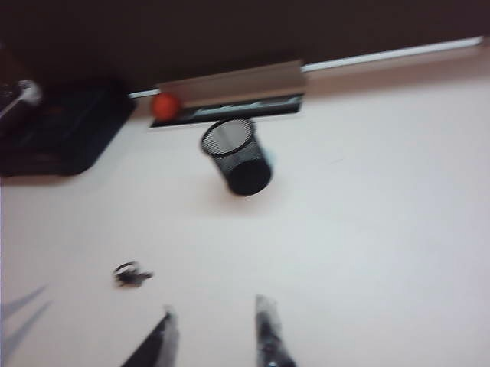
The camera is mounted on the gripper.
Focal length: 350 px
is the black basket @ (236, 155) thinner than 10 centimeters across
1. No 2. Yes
2
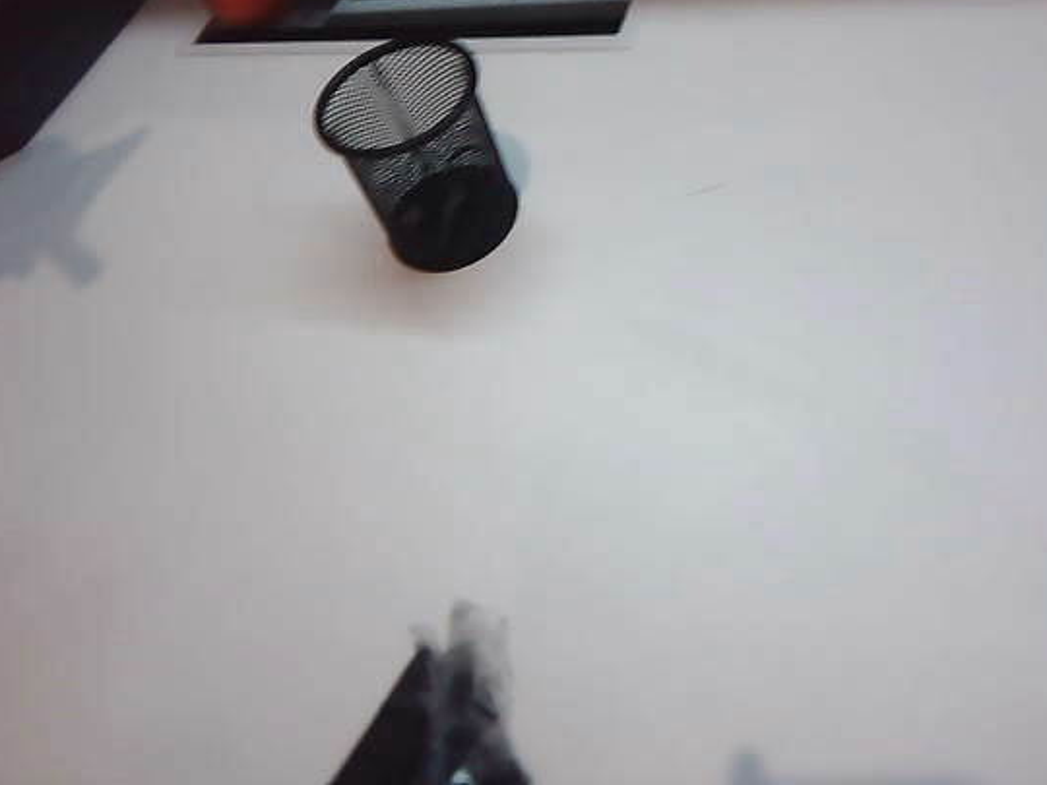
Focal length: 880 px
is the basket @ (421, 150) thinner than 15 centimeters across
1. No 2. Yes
2
